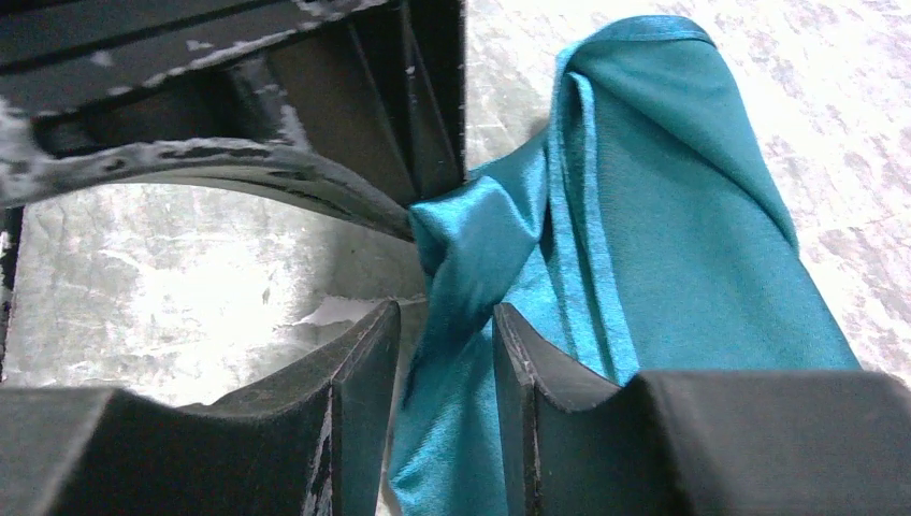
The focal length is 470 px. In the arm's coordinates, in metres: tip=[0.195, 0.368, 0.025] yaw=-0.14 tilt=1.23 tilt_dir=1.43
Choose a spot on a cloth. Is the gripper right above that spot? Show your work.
Cloth: at (618, 228)
Spot straight below the gripper: (446, 314)
Error right in the picture ≈ 0.063 m
Error up in the picture ≈ 0.035 m
Picture right, in the arm's axes = (cos(yaw), sin(yaw)) = (cos(-0.14), sin(-0.14)) = (0.990, -0.140)
Picture up, in the arm's axes = (-sin(yaw), cos(yaw)) = (0.140, 0.990)
Move = error right × picture right + error up × picture up = 0.063 × (0.990, -0.140) + 0.035 × (0.140, 0.990) = (0.067, 0.026) m
Goal = tip + move = (0.195, 0.368) + (0.067, 0.026) = (0.262, 0.394) m
Distance to move = √(0.067² + 0.026²) = 0.072 m
Lined up (within 0.02 m)? 0.072 ≥ 0.02, so no
